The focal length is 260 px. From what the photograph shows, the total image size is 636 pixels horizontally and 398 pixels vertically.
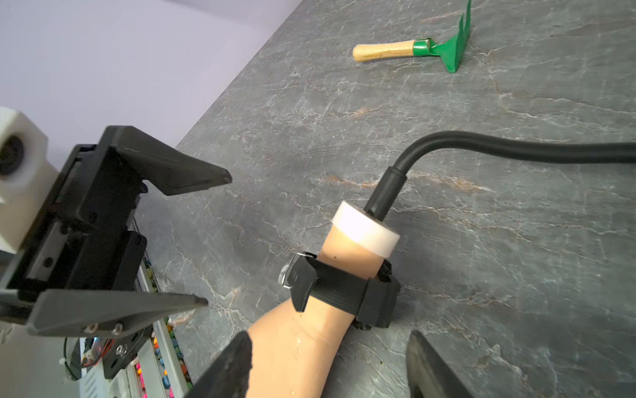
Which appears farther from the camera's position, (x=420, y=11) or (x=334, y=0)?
(x=334, y=0)

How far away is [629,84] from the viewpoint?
202 millimetres

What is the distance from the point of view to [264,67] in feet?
1.876

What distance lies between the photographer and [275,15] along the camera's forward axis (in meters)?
0.677

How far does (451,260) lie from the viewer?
0.204 meters

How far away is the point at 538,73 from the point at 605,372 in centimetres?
23.4

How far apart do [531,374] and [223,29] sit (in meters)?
0.745

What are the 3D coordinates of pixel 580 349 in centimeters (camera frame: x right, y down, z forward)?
(15.4, 8.2, 14.8)

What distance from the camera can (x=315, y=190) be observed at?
0.314m

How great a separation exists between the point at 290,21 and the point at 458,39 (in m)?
0.468

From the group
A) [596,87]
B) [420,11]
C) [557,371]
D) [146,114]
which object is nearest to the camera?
[557,371]

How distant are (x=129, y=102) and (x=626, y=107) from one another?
29.22 inches

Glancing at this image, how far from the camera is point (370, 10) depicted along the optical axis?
0.466 m

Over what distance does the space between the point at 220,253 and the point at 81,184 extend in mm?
189

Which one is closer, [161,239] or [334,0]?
[161,239]

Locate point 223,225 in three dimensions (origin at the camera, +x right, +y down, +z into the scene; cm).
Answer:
(-13.1, 3.4, 36.9)

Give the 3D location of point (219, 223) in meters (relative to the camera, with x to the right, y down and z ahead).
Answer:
(-0.139, 0.033, 0.376)

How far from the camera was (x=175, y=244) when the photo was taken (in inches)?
15.92

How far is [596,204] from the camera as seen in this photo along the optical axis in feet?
0.575

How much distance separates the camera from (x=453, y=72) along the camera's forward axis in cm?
29.7

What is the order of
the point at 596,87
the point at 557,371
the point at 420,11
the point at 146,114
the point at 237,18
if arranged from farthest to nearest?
the point at 237,18 > the point at 146,114 > the point at 420,11 > the point at 596,87 > the point at 557,371

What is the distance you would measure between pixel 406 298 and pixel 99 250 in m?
0.223

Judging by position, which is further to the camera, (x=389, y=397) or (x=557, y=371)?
(x=389, y=397)
